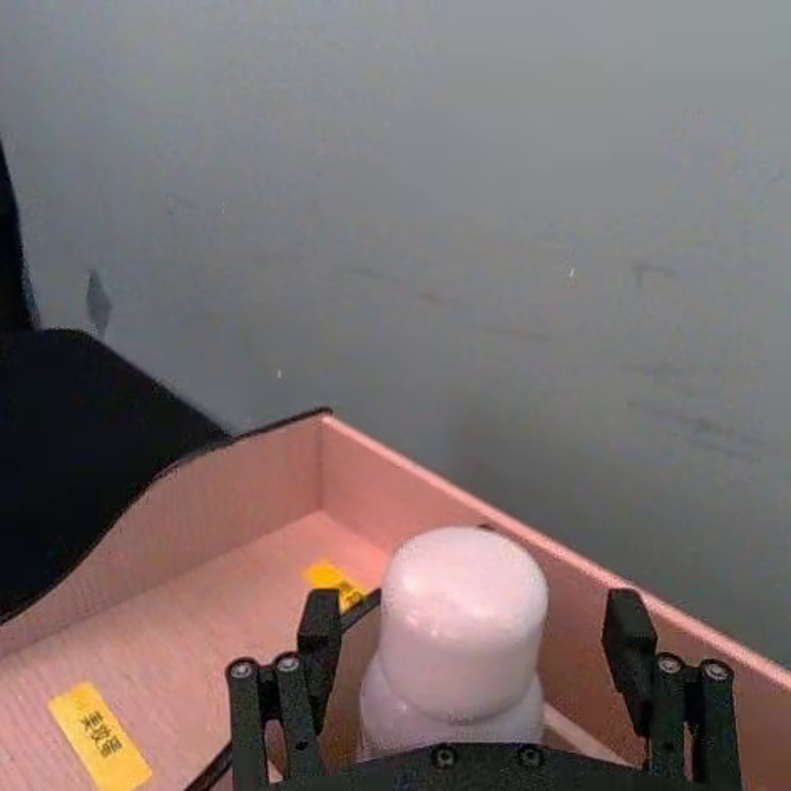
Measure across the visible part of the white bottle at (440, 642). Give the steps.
Actual size ≈ 3.4 cm
Edge pixels: (380, 640), (539, 646)
Apparent size = √((539 - 380)² + (646 - 640)²) = 159 px
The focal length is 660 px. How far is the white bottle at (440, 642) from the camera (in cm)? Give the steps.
Distance from the camera = focal length · actual size / apparent size = 660 · 3.4 / 159 = 14.1 cm
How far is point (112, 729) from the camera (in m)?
0.222
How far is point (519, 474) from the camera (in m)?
0.372
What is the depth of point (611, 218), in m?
0.289
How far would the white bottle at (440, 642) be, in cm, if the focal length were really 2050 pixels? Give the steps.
Distance from the camera = focal length · actual size / apparent size = 2050 · 3.4 / 159 = 43.8 cm
